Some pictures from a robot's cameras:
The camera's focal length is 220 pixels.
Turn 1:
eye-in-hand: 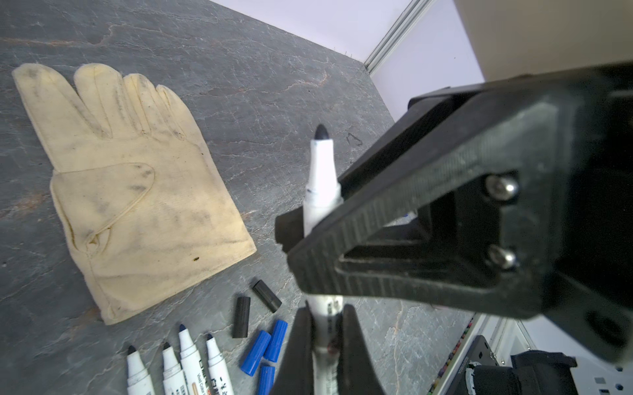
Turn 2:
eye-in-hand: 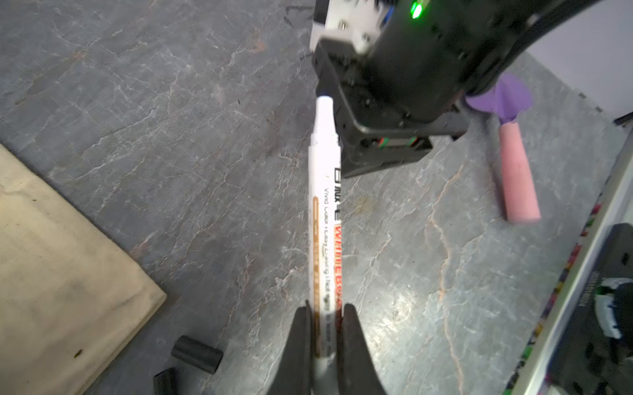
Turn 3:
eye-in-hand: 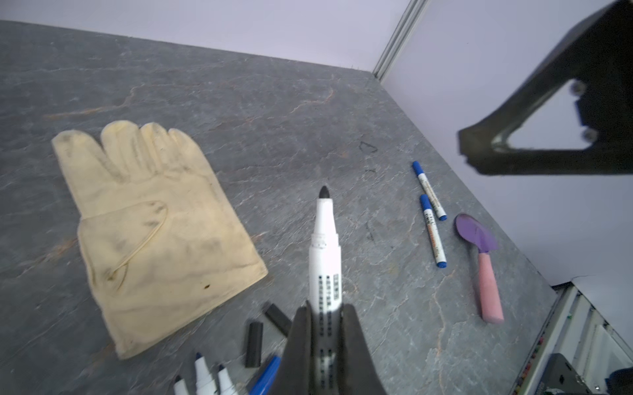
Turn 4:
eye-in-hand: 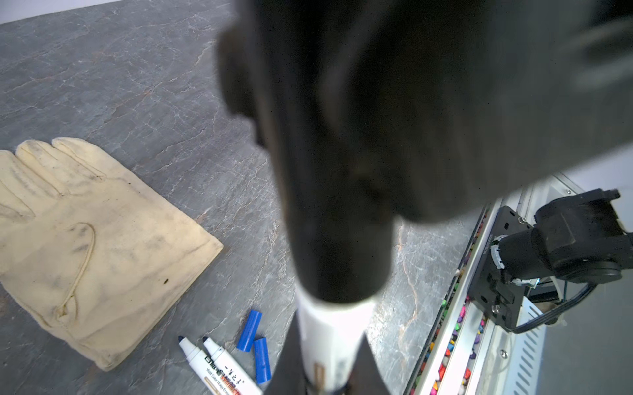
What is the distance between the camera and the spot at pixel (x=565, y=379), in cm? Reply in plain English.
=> That's 29.6 centimetres.
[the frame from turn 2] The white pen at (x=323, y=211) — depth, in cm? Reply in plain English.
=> Approximately 8.0 centimetres.
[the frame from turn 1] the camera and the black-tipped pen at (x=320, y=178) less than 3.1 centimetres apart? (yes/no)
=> no
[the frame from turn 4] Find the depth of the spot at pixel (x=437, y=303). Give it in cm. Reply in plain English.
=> 29.8 centimetres, roughly.
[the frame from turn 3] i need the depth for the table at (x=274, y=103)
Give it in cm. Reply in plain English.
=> It's 43.6 centimetres away.
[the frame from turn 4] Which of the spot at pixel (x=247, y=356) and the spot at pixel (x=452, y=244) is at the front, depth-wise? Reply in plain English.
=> That would be the spot at pixel (x=247, y=356).
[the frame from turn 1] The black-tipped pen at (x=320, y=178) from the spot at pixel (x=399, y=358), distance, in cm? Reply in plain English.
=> Close to 34.4 centimetres.
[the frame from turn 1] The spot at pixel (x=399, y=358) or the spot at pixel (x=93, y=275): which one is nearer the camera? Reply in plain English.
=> Pretty sure it's the spot at pixel (x=93, y=275).
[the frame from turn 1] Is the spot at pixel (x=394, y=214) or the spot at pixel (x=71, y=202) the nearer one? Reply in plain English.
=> It's the spot at pixel (x=394, y=214).
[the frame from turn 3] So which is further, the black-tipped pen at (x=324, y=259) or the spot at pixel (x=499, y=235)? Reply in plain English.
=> I think the spot at pixel (x=499, y=235).
